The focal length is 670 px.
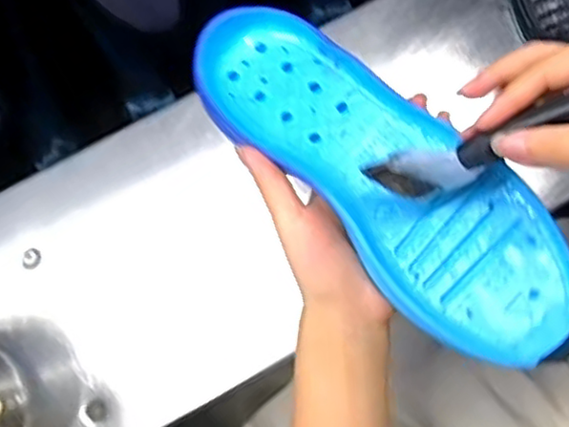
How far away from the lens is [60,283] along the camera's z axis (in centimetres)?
59.7

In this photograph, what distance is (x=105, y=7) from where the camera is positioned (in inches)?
25.30

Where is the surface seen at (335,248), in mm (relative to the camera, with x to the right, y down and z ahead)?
(30, 19, 374)

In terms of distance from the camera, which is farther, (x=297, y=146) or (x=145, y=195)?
(x=145, y=195)

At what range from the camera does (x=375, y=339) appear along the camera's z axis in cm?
37.8

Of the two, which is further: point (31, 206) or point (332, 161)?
point (31, 206)

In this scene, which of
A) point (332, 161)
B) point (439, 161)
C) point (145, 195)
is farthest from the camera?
point (145, 195)

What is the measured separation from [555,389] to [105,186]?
391 millimetres

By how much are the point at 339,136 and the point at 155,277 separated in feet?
0.875

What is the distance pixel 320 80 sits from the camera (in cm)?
39.7

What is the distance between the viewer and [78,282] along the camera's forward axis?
1.960 feet

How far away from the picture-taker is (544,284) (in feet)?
1.111

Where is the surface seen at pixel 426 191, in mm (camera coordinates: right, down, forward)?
(76, -12, 347)

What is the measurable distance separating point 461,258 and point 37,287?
0.380m

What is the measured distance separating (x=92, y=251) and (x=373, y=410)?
31.4 cm

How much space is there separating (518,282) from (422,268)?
5.3cm

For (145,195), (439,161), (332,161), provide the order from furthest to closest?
(145,195)
(332,161)
(439,161)

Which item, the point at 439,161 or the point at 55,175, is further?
the point at 55,175

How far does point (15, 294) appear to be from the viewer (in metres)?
0.600

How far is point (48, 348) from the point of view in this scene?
0.595m

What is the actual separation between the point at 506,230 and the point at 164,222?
0.321m

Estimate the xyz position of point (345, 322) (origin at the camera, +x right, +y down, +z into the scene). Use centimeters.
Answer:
(3.5, 6.0, 37.2)

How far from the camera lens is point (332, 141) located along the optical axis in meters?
0.388
